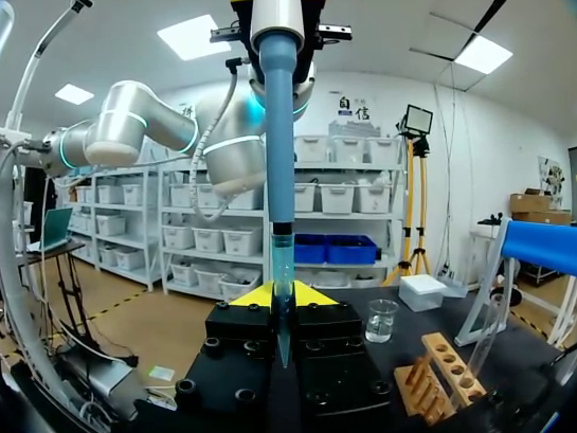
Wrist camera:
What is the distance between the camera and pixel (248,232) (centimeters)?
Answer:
Approx. 194 centimetres
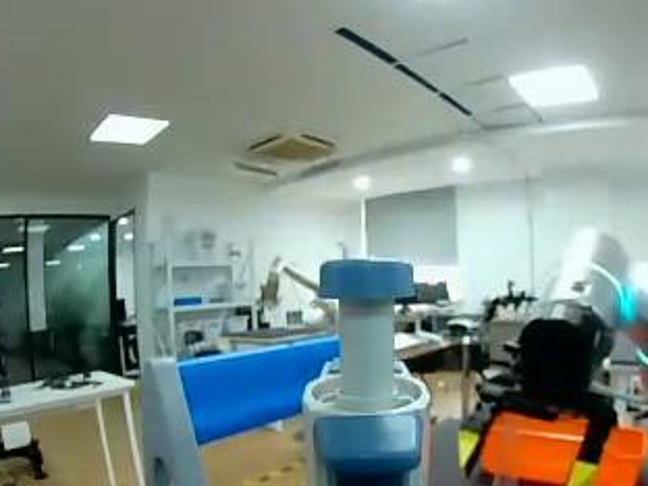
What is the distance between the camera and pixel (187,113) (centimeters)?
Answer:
Approx. 354 centimetres
